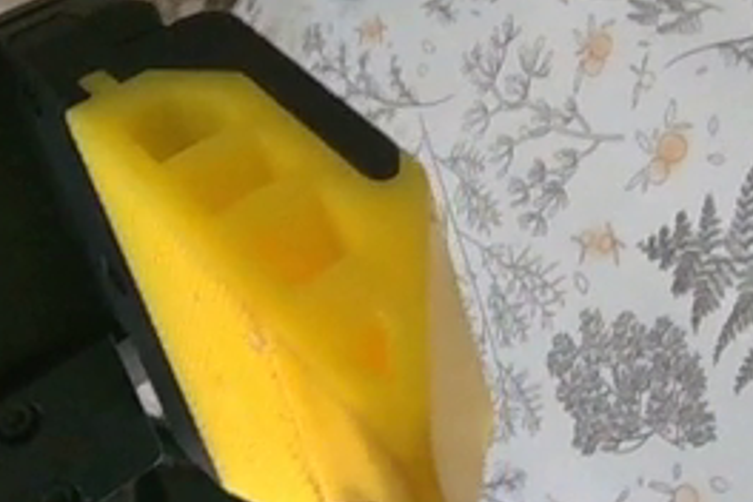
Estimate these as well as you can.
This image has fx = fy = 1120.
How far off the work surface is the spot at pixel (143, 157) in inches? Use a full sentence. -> Measured up from the work surface, the spot at pixel (143, 157) is at 10.8 inches.
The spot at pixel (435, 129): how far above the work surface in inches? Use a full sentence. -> Measured up from the work surface, the spot at pixel (435, 129) is at 0.0 inches.
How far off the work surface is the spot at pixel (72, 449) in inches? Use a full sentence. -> Measured up from the work surface, the spot at pixel (72, 449) is at 10.1 inches.
